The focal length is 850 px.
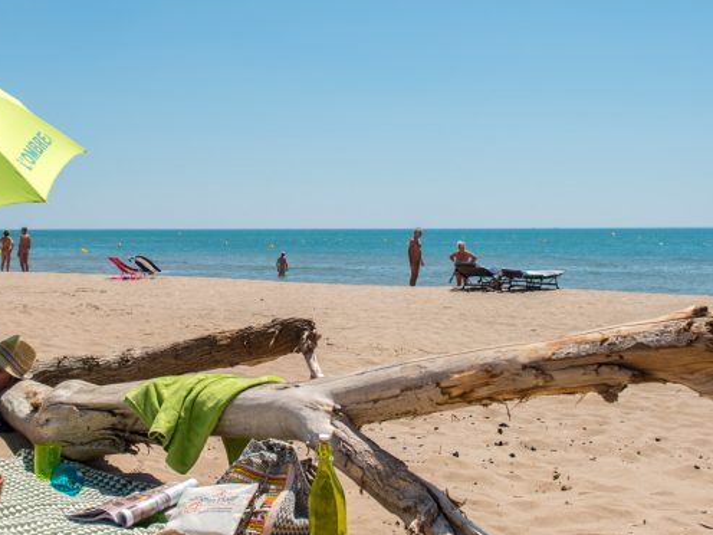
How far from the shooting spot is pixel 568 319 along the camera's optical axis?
579 inches

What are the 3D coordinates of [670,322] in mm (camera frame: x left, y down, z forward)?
(-1289, 225, 3724)

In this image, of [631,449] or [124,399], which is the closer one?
[124,399]

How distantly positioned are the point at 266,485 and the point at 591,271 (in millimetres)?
39796

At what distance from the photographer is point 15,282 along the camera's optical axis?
69.3ft

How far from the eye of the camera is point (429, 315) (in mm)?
15008

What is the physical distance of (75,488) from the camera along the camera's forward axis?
467 cm

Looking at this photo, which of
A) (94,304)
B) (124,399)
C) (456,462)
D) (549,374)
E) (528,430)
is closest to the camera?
(549,374)

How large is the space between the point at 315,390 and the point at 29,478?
181cm

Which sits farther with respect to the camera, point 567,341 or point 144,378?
point 144,378

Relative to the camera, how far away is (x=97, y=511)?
4.12m

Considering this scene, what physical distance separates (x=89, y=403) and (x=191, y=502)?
3.84 ft

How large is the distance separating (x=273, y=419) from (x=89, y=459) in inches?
56.7

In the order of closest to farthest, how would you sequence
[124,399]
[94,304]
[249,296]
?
[124,399], [94,304], [249,296]

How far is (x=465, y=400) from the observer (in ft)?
13.7

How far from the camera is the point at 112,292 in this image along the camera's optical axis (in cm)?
1903

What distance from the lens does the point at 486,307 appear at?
16.5 m

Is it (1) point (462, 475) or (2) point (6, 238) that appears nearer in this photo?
(1) point (462, 475)

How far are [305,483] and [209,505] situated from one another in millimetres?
477

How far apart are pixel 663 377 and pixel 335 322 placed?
32.4ft

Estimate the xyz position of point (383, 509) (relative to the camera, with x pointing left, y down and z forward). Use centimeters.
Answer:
(-13, 135, 484)

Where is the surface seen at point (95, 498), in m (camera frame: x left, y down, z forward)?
(1.42, 1.26, 4.54)

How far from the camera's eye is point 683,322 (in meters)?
3.68
